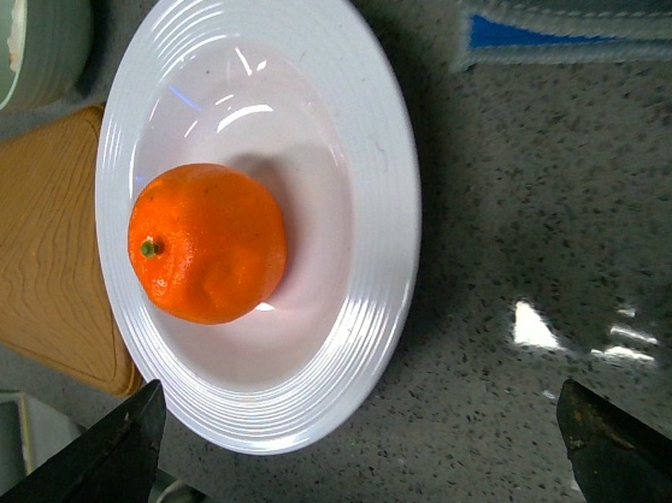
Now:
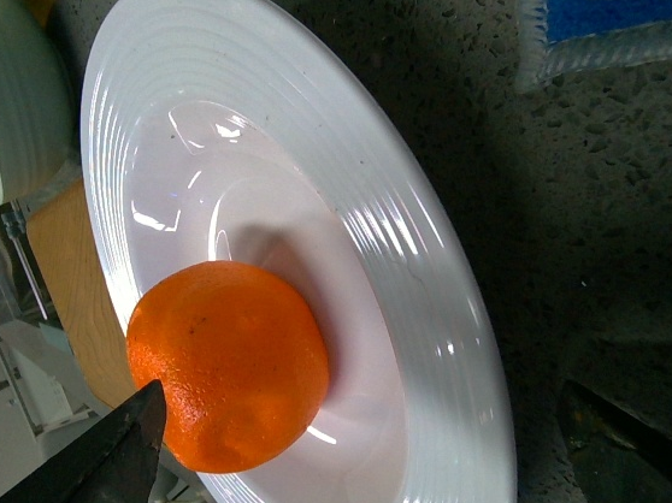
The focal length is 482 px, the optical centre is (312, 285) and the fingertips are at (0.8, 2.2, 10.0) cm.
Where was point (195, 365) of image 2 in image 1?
[204, 213]
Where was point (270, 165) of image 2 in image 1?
[278, 105]
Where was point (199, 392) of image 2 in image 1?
[202, 233]
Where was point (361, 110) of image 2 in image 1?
[371, 48]
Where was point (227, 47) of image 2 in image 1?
[288, 6]
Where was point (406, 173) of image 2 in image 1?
[391, 88]
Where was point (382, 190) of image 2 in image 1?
[371, 97]
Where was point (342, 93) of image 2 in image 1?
[361, 38]
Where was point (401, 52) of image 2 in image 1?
[388, 44]
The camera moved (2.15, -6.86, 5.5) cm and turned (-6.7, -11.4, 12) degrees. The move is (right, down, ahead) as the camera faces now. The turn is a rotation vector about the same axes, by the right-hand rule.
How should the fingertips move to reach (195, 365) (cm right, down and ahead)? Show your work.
In image 1: (204, 213)
Lens distortion: small
Without the rotation = (204, 213) rotated by (6.7, 11.4, -12) degrees = (281, 171)
Shift in y = 171 - 365 = -194 px
Pixels from centre = 171 - 285 = -114 px
Depth = (focal length × move down - pixels from centre × move ahead) / shift = (482 × (-6.86) - (-114) × 5.5) / (-194) = (-3306.52 - (-627)) / (-194) = -2679.52 / (-194) = 13.8 cm
Right of the camera = (x - centre x) × depth / focal length = (195 - 312) × 13.8 / 482 = -3.3 cm
Down from the camera = (y - centre y) × depth / focal length = (365 - 285) × 13.8 / 482 = 2.3 cm
Offset = (right, down, depth) - fingertips = (-3.3, 2.3, 13.8) - (0.8, 2.2, 10.0) = (-4.1, 0.1, 3.8) cm
If I closed now, would that point be between the fingertips? no
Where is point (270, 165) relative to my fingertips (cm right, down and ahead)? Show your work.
In image 1: (278, 105)
Lens distortion: small
Without the rotation = (278, 105) rotated by (6.7, 11.4, -12) degrees = (330, 40)
Shift in y = 40 - 165 = -125 px
Pixels from centre = 40 - 285 = -245 px
Depth = (focal length × move down - pixels from centre × move ahead) / shift = (482 × (-6.86) - (-245) × 5.5) / (-125) = (-3306.52 - (-1347.5)) / (-125) = -1959.02 / (-125) = 15.7 cm
Right of the camera = (x - centre x) × depth / focal length = (270 - 312) × 15.7 / 482 = -1.4 cm
Down from the camera = (y - centre y) × depth / focal length = (165 - 285) × 15.7 / 482 = -3.9 cm
Offset = (right, down, depth) - fingertips = (-1.4, -3.9, 15.7) - (0.8, 2.2, 10.0) = (-2.2, -6.1, 5.7) cm
If I closed now, would that point be between the fingertips? no
